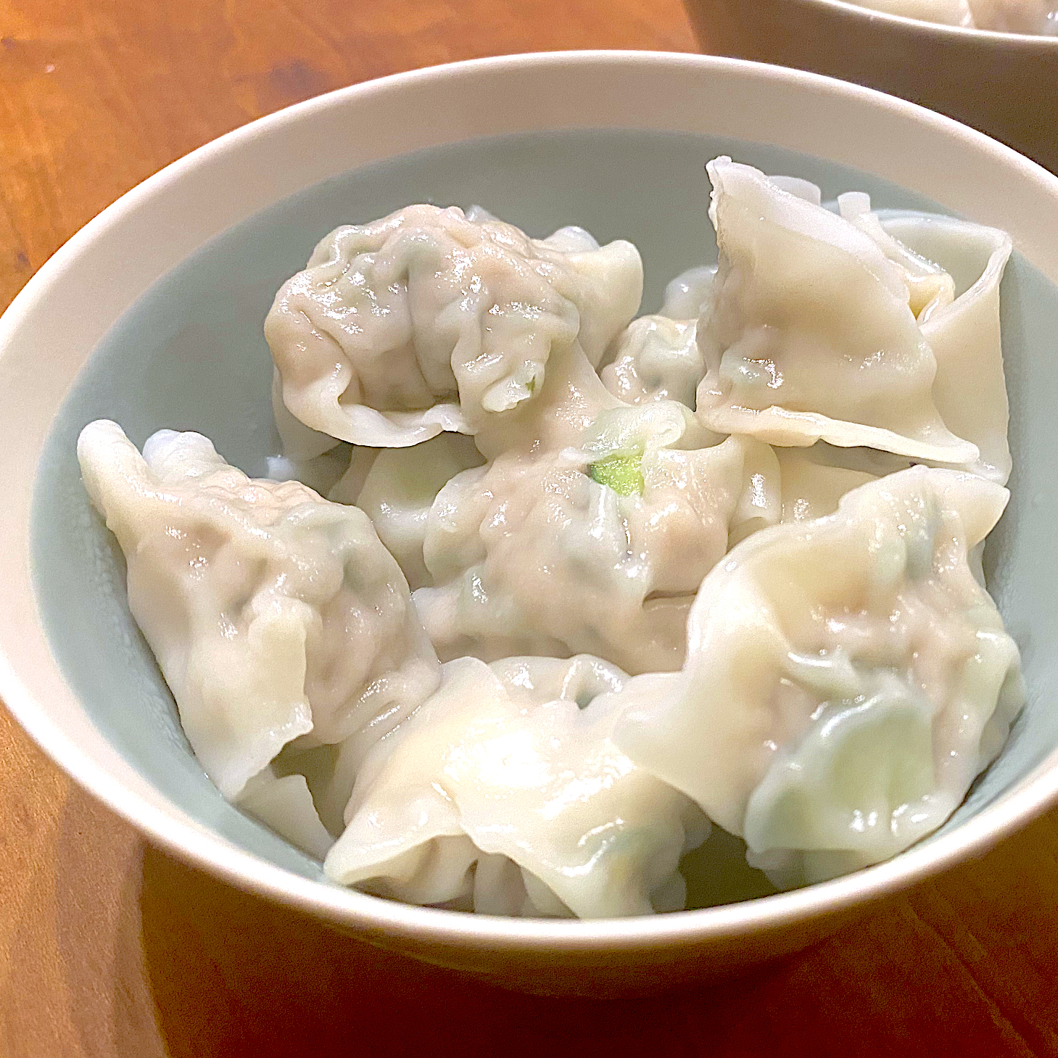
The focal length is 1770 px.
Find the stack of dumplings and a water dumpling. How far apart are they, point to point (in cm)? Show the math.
Stack of dumplings: pixel (594, 551), depth ≈ 22.5 cm
Water dumpling: pixel (841, 677), depth ≈ 20.3 cm
Offset in the image plane ≈ 3.1 cm
Depth offset = 22.5 − 20.3 = 2.2 cm
Total distance = √(offset in the image plane² + depth offset²) = √(3.1² + 2.2²) = 3.8 cm
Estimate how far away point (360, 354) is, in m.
0.246
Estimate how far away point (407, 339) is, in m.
0.250
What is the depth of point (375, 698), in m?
0.224
